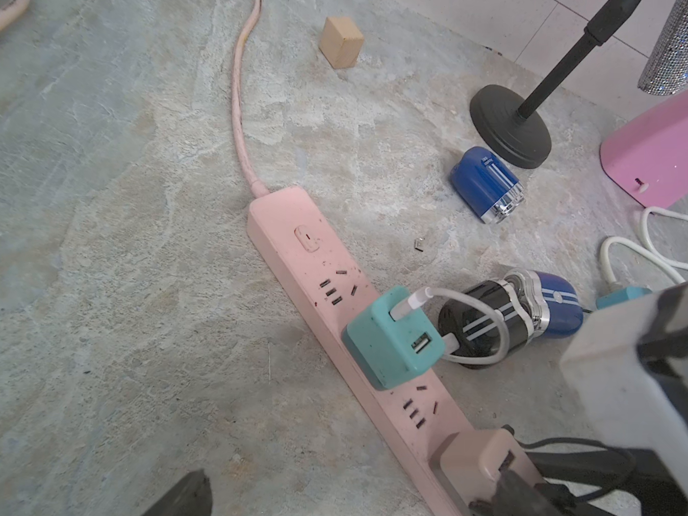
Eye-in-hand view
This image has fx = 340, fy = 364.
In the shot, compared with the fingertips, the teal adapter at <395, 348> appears higher.
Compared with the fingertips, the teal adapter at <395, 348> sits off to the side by 0.02 m right.
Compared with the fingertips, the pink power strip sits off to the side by 0.04 m right.
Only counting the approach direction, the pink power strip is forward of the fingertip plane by 0.09 m.
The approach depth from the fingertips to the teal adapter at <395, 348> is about 0.09 m.
